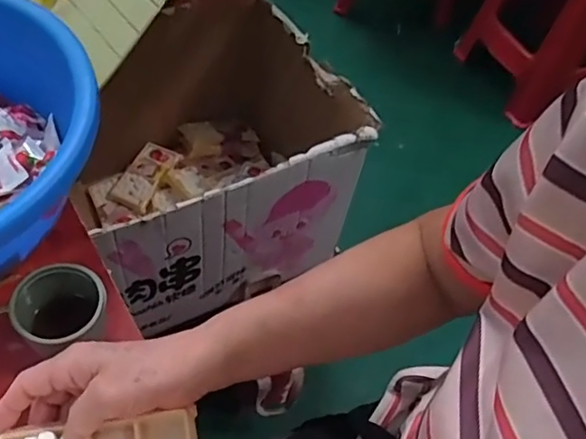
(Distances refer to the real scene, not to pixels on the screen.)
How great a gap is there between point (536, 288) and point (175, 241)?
0.516 m

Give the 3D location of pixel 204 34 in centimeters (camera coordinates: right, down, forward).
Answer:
(-15.6, -30.5, 97.1)

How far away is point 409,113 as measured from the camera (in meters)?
1.662

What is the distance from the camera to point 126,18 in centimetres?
76.1

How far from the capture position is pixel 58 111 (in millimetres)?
523

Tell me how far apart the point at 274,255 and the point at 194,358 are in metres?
0.518

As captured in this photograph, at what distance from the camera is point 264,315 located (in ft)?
1.226

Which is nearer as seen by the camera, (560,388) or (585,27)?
(560,388)

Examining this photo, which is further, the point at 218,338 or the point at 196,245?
the point at 196,245

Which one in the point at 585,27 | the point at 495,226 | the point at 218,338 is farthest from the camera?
the point at 585,27

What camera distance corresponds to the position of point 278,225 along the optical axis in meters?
0.814

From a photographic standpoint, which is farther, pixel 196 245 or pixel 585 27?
pixel 585 27

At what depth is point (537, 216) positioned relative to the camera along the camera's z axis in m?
0.256

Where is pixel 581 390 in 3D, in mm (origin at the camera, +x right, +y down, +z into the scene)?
(111, 69, 240)

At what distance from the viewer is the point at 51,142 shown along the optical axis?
52.1 centimetres

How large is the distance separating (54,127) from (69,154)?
14.0cm

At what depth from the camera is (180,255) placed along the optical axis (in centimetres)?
74.2

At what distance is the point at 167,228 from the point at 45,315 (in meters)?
0.282

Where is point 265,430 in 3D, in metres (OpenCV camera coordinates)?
(-0.039, 0.281, 0.731)

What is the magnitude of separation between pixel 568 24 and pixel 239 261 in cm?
109.6

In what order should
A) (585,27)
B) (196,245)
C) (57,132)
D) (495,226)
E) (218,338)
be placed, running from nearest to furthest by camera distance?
(495,226) → (218,338) → (57,132) → (196,245) → (585,27)

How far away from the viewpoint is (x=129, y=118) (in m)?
1.133

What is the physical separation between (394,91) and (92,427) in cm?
146.2
